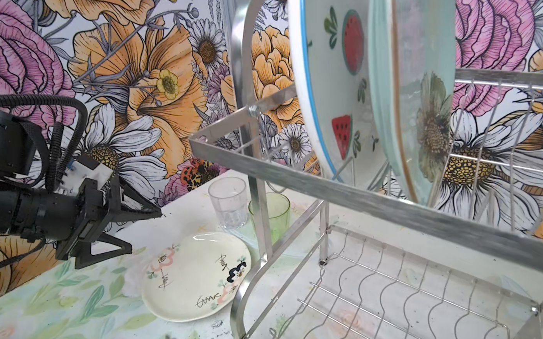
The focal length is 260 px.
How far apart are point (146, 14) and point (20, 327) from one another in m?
0.620

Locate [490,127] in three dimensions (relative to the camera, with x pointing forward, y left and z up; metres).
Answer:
(0.467, -0.404, 0.071)

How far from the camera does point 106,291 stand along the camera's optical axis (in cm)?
48.7

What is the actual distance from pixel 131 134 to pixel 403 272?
67.7 cm

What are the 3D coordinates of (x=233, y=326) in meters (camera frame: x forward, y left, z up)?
(0.292, 0.044, -0.174)

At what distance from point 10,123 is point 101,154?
34.3 cm

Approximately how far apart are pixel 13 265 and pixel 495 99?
0.979 metres

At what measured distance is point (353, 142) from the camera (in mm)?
213

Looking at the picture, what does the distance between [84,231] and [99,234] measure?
0.69 inches

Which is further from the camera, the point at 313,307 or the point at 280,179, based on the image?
the point at 313,307

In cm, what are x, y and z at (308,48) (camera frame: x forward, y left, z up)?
(13.5, -1.9, 5.4)

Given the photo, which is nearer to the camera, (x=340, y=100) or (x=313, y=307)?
(x=340, y=100)

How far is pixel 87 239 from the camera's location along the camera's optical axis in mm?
357

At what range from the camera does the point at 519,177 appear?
0.456 m

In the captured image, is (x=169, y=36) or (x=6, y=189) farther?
(x=169, y=36)

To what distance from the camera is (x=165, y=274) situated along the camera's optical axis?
507mm

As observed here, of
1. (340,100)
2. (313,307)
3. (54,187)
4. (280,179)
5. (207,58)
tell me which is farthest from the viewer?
(207,58)

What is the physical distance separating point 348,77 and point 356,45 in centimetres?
2.5

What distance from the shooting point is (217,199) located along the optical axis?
21.77 inches

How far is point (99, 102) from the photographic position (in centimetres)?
61.7

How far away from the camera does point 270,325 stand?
395 mm

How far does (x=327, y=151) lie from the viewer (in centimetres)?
15.5

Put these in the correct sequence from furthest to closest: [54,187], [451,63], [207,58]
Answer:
[207,58]
[54,187]
[451,63]
